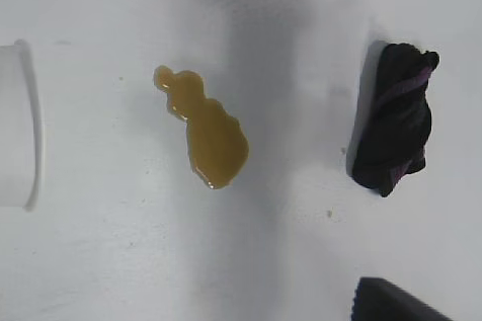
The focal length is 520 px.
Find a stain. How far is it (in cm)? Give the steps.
Pixel: (219, 146)
Endpoints: (182, 70), (231, 181)
Apparent size = √((231 - 182)² + (181 - 70)²) = 121 px
Actual size ≈ 7.5 cm
Distance from the camera = focal length · actual size / apparent size = 520 · 7.5 / 121 = 32.2 cm
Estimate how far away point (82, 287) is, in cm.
28.1
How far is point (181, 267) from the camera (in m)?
0.318
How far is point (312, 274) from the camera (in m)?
0.388
